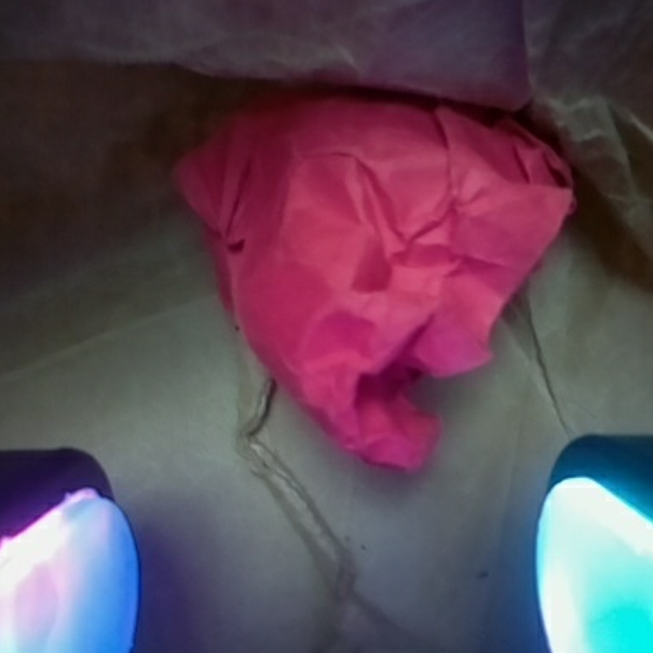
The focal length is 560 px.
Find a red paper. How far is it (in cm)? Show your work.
Pixel: (378, 225)
Endpoints: (268, 367), (428, 106)
Size in pixels = sqrt((428 - 268)**2 + (367 - 106)**2) = 306 px
Real size ~ 3.7 cm
Distance = focal length * real size / size in pixels = 560 * 3.7 / 306 = 6.8 cm
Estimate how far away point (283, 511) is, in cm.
9.2
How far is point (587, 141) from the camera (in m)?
0.072
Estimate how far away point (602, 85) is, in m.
0.066
